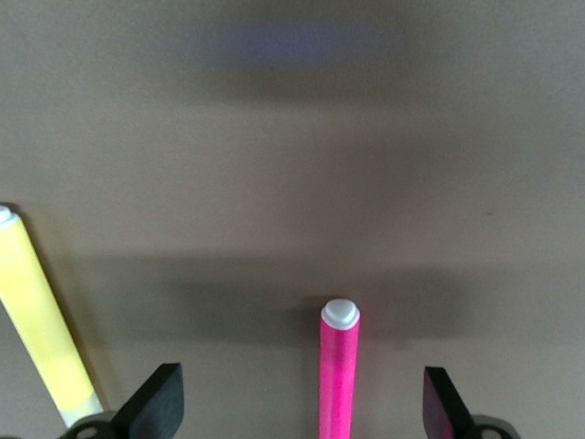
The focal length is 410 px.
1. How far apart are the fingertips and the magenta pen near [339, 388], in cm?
2.3 cm
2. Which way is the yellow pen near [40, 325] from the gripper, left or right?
Left
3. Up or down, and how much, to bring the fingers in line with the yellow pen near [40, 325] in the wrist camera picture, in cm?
Up 2.0 cm
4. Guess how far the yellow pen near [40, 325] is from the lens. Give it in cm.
16.3 cm
